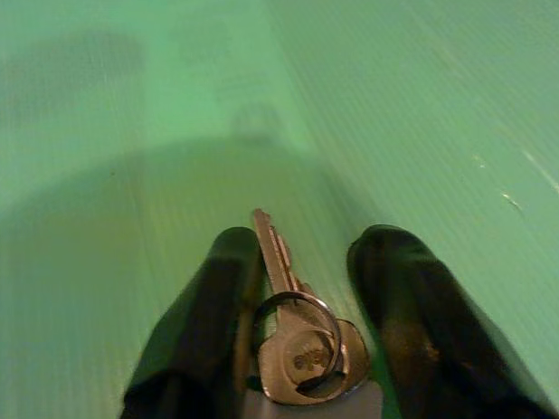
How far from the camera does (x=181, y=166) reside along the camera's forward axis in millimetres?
121

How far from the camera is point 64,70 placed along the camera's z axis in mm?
141

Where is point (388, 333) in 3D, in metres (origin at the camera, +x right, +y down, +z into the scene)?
(0.025, 0.028, 0.082)

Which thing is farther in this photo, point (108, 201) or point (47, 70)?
point (47, 70)

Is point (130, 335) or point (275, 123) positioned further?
point (275, 123)

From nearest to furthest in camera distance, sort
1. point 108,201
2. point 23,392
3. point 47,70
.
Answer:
point 23,392 → point 108,201 → point 47,70

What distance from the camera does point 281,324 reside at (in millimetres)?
91

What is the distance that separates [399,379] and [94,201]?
0.100 m

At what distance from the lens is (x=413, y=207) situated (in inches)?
4.37

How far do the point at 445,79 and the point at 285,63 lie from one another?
0.059m

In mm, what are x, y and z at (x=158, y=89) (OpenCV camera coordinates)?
(-44, -44, 135)

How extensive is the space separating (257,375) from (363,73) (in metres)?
0.107

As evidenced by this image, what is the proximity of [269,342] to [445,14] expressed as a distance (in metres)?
0.143

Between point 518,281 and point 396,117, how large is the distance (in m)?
0.063

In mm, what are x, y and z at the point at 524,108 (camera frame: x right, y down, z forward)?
(85, -35, 127)

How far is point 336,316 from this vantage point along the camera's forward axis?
0.317 feet

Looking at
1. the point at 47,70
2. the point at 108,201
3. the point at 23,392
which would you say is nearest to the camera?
the point at 23,392

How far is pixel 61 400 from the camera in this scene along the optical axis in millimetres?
90

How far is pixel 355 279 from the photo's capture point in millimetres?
100

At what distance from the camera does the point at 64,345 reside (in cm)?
9.6

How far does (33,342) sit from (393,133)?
122 mm

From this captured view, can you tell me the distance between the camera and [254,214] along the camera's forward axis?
109 mm
